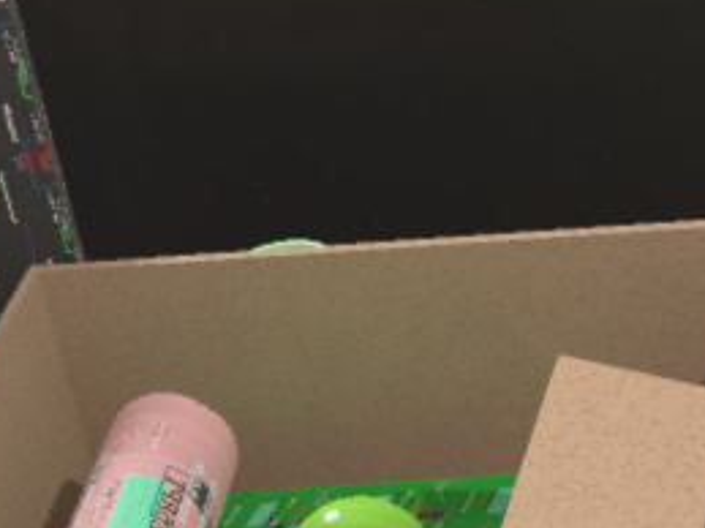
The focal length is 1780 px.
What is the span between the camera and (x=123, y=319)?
38.01 inches

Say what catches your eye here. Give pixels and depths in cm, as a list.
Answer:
- can (145, 518): 79.5 cm

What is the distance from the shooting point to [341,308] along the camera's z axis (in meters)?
0.941

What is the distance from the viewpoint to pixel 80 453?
3.293 ft

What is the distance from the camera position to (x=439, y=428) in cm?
97.0
